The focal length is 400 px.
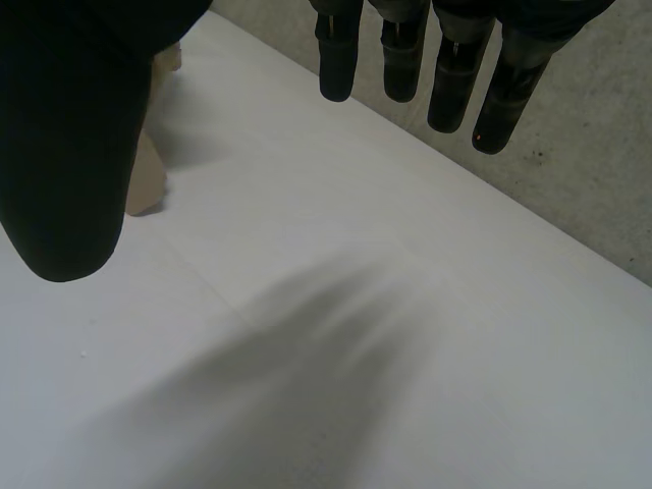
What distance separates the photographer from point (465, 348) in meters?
0.378

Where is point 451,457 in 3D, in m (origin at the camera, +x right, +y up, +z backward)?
(0.096, -0.161, -0.296)

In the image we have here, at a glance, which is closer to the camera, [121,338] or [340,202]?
[121,338]

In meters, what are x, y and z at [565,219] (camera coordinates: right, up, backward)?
(0.360, 0.032, -0.589)

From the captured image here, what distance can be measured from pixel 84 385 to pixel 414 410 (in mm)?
239

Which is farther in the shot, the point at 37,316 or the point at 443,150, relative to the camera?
the point at 443,150

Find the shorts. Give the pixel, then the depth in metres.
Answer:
(148, 178), 0.364 metres

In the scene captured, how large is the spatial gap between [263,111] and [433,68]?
0.286m

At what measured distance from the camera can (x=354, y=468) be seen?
10.72 inches

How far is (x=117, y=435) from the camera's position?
0.811ft

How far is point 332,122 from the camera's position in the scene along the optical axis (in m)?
0.614

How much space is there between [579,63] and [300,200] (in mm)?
420

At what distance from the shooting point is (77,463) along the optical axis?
0.762 ft

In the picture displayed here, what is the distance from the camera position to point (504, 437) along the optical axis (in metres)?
0.321

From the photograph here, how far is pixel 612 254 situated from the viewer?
22.22 inches

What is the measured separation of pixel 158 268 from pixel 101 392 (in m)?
0.110

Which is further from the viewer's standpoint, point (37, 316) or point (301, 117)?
point (301, 117)

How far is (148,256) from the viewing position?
0.346 m
